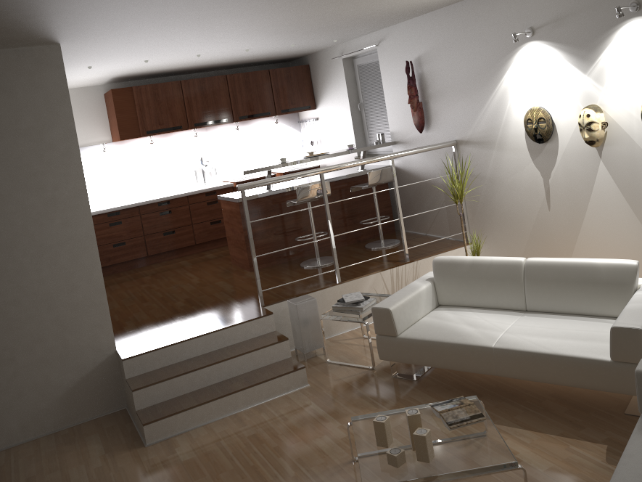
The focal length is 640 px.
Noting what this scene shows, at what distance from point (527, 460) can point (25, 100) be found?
3993mm

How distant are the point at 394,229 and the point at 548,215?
2.36m

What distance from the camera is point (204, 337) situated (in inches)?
199

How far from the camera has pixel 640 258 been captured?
475 centimetres

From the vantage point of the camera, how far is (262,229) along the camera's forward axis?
268 inches

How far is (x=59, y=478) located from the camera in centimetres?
422

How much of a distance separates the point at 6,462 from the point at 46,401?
453mm

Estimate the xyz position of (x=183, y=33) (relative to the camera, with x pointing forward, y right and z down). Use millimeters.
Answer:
(4987, -1118, -1676)

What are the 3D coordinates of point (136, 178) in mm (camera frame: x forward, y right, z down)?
(8413, -2461, -834)

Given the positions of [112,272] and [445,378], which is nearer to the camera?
[445,378]

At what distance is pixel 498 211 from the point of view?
5.99 meters

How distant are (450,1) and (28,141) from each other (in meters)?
3.75

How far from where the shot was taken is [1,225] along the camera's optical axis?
4.54 meters

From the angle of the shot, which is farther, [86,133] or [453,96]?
[86,133]

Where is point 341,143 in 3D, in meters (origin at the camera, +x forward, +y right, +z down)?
(8.39, 0.27, -1.30)

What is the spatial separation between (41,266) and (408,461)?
2.97m

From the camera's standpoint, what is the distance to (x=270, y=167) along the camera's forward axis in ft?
21.6

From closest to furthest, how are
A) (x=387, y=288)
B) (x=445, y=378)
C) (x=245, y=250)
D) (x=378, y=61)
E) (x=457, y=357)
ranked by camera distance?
(x=457, y=357) < (x=445, y=378) < (x=387, y=288) < (x=245, y=250) < (x=378, y=61)

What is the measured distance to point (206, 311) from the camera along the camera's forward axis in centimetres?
563

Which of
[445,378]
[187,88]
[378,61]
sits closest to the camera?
[445,378]

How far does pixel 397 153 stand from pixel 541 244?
1.51 m

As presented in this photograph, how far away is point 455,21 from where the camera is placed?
19.1 feet
